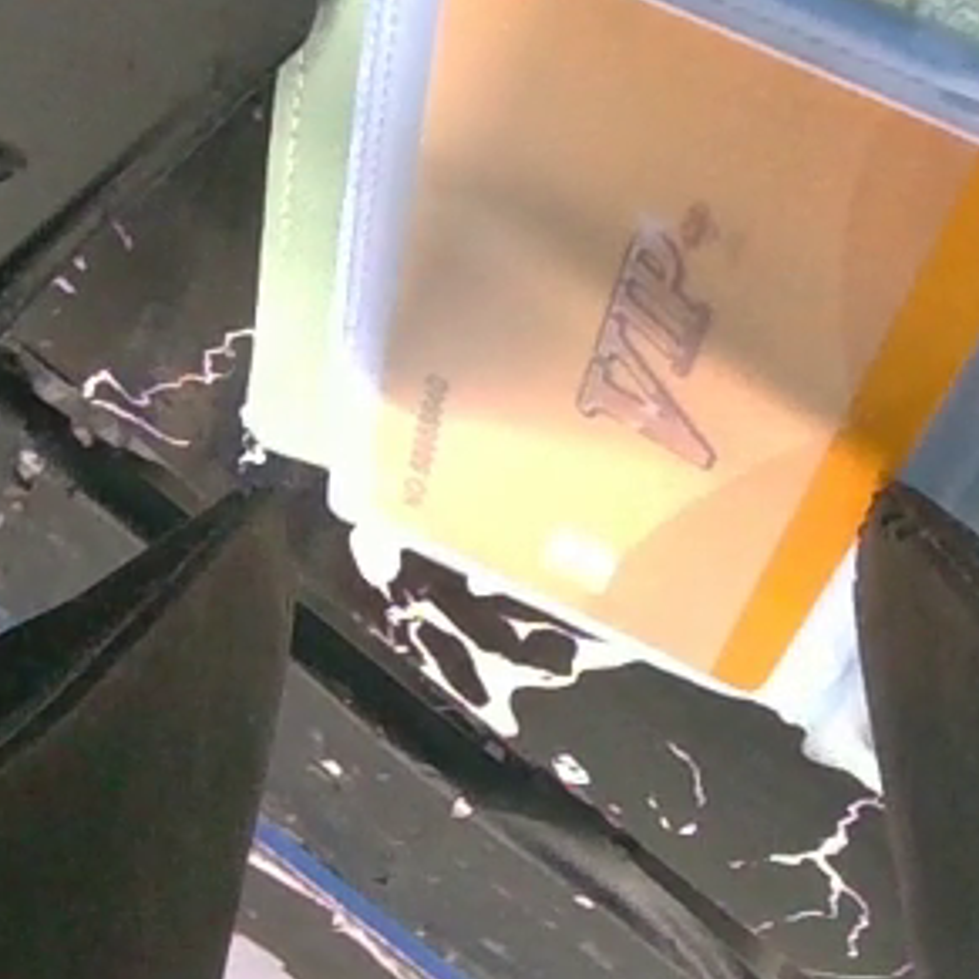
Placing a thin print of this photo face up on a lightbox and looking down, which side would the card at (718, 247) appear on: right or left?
Right.
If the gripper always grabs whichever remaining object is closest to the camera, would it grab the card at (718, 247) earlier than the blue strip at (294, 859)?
Yes.
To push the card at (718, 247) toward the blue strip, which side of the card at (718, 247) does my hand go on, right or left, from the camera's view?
Right.
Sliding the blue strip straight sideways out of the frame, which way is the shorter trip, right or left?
Left.
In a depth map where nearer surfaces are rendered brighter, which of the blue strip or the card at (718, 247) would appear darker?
The blue strip.
